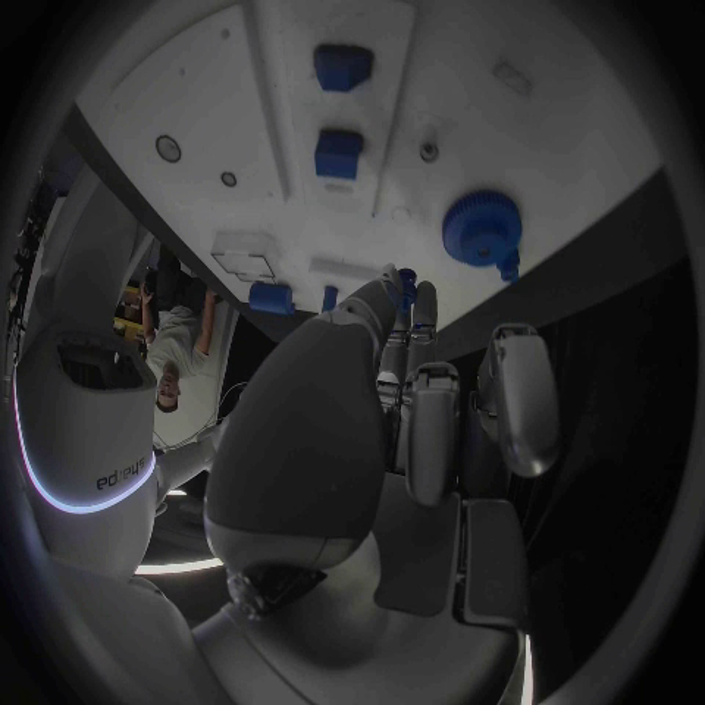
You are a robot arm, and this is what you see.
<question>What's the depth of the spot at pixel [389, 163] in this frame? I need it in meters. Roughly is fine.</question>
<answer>It's roughly 0.10 m from the lens.</answer>
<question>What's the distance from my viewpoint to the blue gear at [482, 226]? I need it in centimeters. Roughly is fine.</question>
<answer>Estimated at 11 cm.</answer>
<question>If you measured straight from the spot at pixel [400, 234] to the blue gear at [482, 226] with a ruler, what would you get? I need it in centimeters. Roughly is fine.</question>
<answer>Around 7 cm.</answer>
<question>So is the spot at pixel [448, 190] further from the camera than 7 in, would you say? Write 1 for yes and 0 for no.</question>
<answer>0</answer>
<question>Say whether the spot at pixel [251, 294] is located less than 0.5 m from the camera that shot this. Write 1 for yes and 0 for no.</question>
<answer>1</answer>
